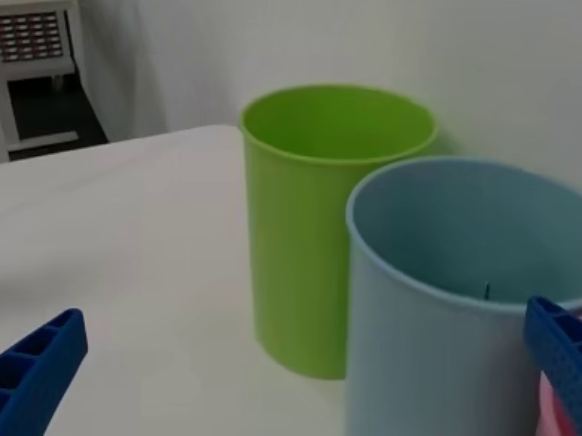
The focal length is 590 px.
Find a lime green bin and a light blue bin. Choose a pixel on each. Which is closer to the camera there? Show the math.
Lime green bin: at (301, 161), depth: about 42.0 cm
Light blue bin: at (441, 423), depth: about 32.8 cm
Comparison: 32.8 < 42.0
Closer to the camera: light blue bin
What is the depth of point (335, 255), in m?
0.451
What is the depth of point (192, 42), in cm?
119.1
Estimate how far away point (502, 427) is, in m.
0.323
